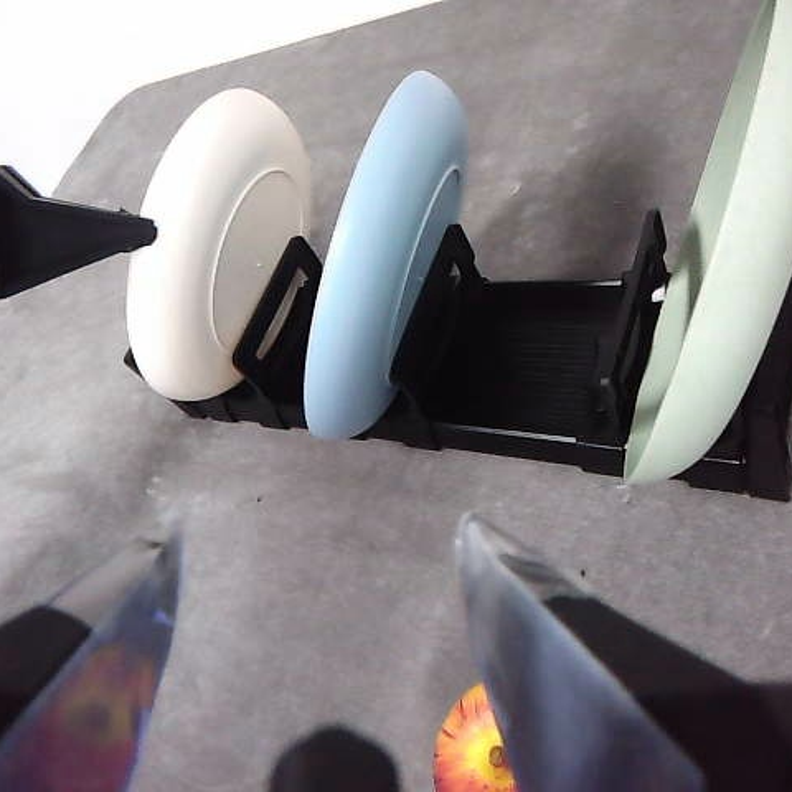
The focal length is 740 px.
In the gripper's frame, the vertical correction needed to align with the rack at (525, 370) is 7.4cm down.
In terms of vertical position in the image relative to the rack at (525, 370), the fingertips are further down.
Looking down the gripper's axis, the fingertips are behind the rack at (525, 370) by 30.0cm.
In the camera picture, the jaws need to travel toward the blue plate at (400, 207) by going up.
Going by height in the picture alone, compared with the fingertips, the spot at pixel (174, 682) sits lower.
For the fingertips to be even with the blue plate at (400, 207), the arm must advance 20.9cm.
